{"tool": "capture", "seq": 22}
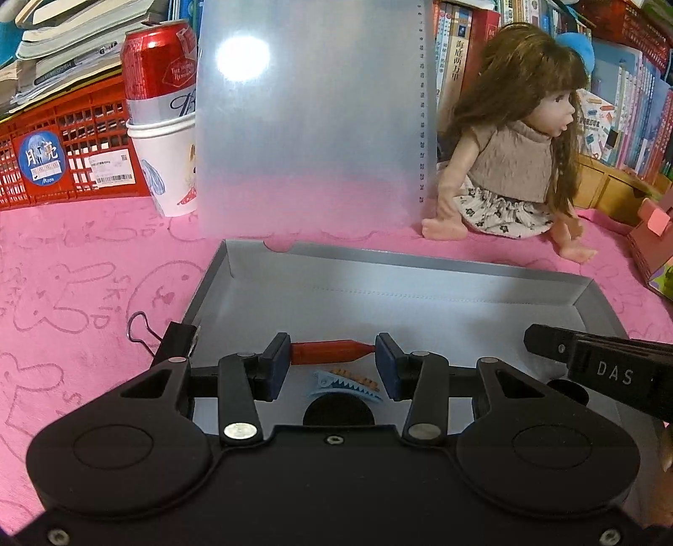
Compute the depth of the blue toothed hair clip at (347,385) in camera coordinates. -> Looks like 147 millimetres.
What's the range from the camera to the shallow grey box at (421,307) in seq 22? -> It's about 206 millimetres away.
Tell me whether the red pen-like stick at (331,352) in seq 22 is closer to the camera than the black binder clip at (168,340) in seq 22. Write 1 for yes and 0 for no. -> 0
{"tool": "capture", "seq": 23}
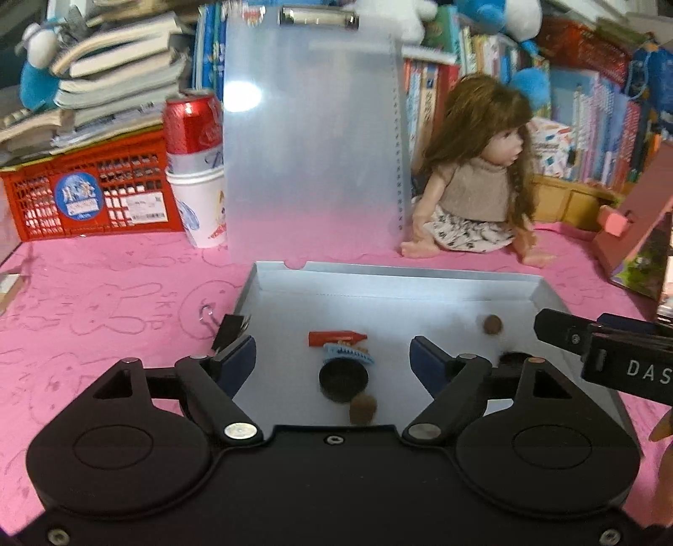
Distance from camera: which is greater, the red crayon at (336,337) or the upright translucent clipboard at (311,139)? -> The farther one is the upright translucent clipboard.
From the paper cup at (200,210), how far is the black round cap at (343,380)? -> It's about 245 millimetres.
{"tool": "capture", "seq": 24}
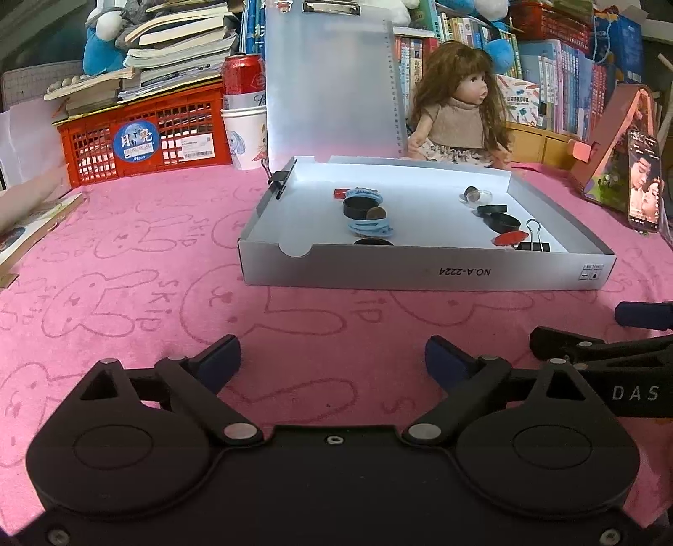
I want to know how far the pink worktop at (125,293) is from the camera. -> 198 millimetres or so.
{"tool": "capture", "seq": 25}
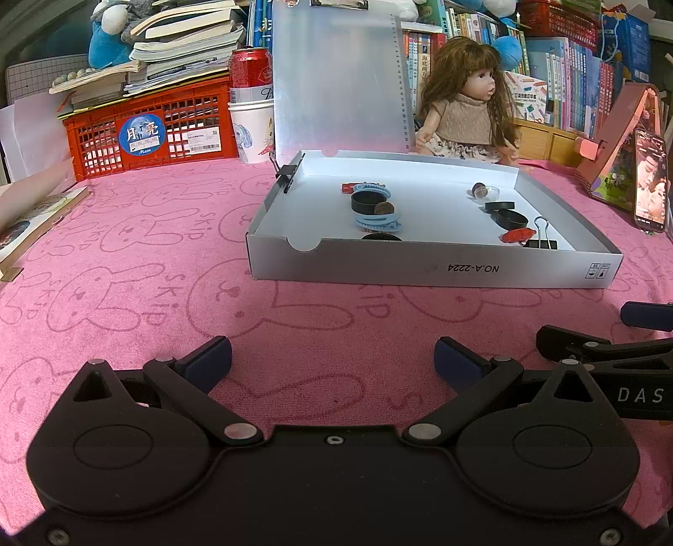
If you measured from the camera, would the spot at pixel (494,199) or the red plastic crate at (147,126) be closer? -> That would be the spot at pixel (494,199).
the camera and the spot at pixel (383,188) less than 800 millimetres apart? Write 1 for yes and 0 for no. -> 1
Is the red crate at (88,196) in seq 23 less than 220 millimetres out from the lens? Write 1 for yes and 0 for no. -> 0
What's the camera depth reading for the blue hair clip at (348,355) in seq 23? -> Somewhere near 221 millimetres.
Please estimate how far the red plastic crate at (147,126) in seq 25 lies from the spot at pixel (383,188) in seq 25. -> Best guess: 448 millimetres.
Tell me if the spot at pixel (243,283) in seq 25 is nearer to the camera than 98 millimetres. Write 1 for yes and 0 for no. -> 0
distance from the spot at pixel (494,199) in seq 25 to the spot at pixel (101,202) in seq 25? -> About 527 millimetres, straight-line.
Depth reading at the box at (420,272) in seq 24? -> That's 197 millimetres.
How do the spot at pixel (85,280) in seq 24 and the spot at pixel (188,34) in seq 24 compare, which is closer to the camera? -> Going with the spot at pixel (85,280) in seq 24.
